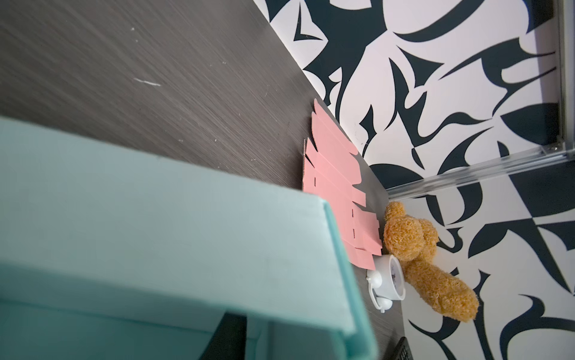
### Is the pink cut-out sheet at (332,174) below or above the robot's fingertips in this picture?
above

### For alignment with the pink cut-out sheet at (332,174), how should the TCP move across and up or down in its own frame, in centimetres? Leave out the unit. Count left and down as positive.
(-12.8, 9.3)

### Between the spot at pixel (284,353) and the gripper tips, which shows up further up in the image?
the gripper tips

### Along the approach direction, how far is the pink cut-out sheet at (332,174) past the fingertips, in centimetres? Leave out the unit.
32.7

